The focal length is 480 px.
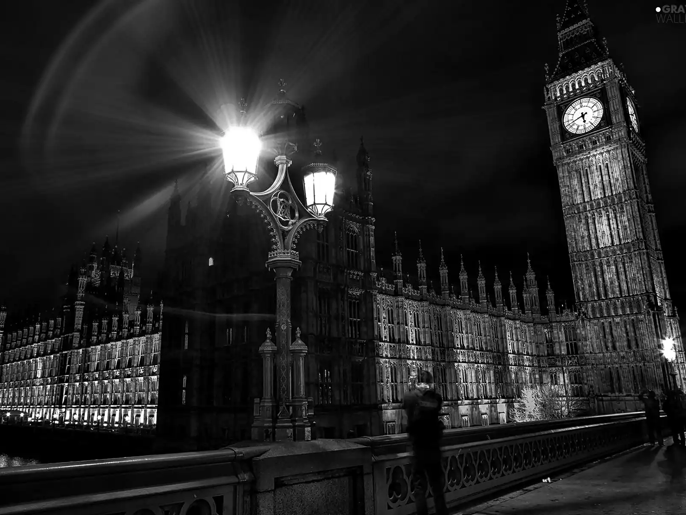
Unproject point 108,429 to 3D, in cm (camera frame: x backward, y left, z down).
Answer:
(-6139, 3098, 2263)

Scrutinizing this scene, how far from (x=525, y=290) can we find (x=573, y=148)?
22097mm

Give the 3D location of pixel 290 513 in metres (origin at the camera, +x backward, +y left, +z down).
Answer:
(-5.14, 0.57, 2.77)

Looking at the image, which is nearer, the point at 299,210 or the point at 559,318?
the point at 299,210

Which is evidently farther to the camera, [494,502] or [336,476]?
[494,502]

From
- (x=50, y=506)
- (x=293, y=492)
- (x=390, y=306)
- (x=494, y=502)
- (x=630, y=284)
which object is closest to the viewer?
(x=50, y=506)

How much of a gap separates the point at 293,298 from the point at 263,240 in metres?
4.50

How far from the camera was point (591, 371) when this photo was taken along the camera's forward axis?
65257mm

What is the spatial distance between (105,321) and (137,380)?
16595 mm

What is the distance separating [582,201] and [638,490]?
68.8 metres

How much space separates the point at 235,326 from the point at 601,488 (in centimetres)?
2662

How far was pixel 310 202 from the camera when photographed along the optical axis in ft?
33.1

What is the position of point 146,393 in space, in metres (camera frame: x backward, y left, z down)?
(-62.06, 26.14, 18.06)

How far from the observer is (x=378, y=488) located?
6.38 meters

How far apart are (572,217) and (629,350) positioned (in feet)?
64.3

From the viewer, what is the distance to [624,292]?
2567 inches

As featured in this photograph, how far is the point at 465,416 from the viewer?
5652 centimetres

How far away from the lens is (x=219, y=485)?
4.52m

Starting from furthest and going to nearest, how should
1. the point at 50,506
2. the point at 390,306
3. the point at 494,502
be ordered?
1. the point at 390,306
2. the point at 494,502
3. the point at 50,506

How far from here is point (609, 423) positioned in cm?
1606

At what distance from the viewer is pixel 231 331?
33537 mm

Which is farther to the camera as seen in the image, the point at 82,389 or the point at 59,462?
the point at 82,389

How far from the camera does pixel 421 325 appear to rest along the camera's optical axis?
54.4 m
